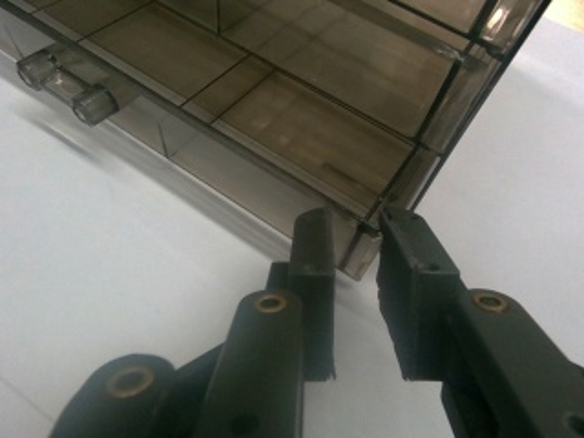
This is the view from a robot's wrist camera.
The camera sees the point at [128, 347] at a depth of 0.11 m.
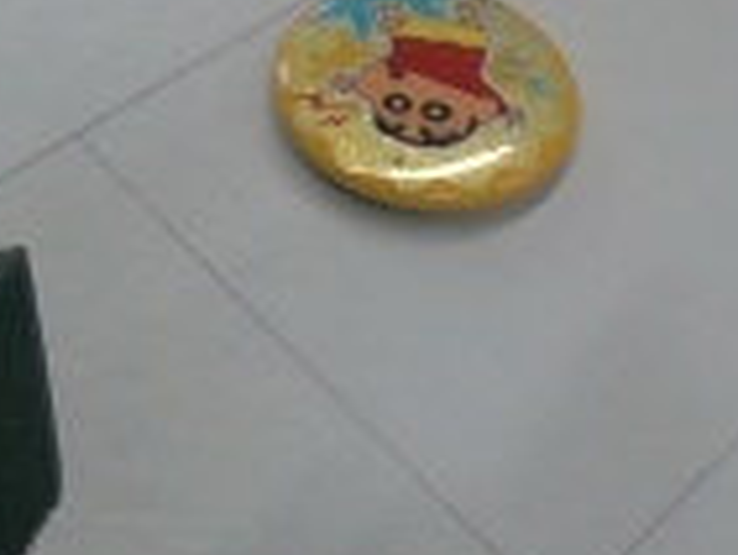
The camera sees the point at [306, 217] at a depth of 0.16 m.
